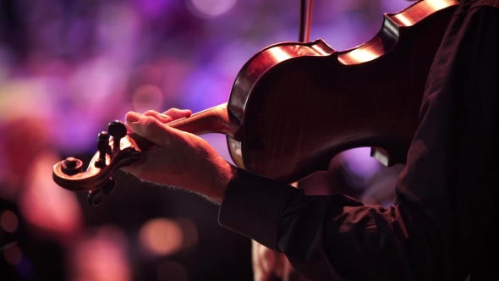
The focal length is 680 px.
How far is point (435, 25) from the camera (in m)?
0.941
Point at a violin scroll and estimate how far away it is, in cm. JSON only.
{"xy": [101, 162], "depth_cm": 75.0}
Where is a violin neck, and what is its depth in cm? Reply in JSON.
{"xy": [206, 122], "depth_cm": 91.8}
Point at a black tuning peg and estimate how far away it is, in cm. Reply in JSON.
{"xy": [102, 148], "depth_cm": 74.7}
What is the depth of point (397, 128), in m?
0.967
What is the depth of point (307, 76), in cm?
90.8
